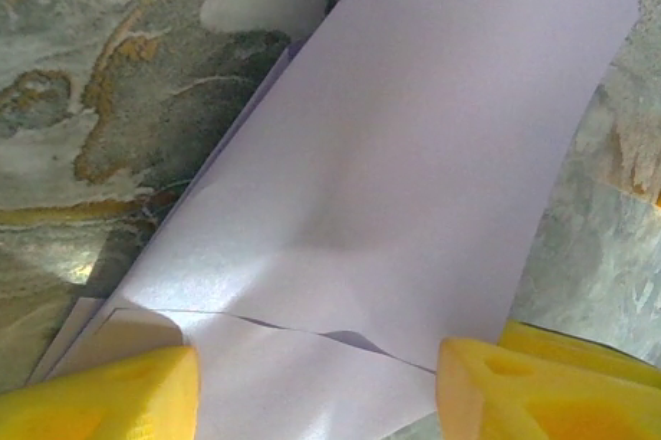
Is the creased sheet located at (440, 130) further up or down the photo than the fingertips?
up
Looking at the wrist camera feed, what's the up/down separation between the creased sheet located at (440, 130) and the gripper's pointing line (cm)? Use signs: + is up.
+3.3
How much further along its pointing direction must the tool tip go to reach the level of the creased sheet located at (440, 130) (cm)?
2.5
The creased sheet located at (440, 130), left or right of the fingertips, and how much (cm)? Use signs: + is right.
+2.3
